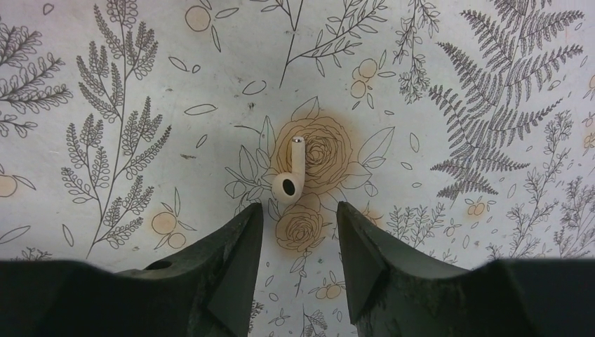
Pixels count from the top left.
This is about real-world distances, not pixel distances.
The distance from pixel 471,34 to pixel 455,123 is 4.6 cm.
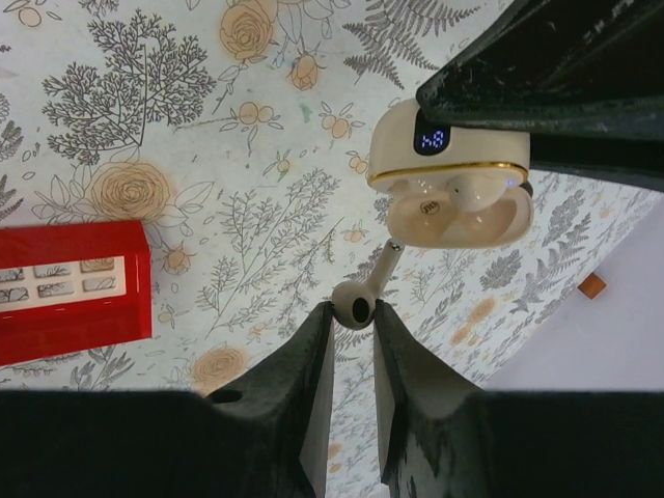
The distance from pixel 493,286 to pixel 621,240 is 26.4 cm.
